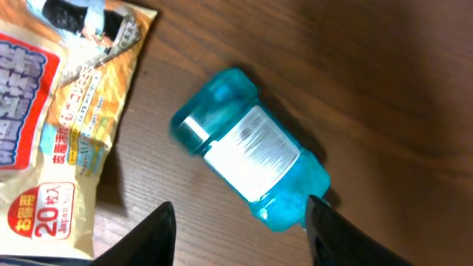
the white label at (247, 151) grip opening = 5.2 centimetres
depth of the yellow snack bag at (67, 111) = 17.7 centimetres
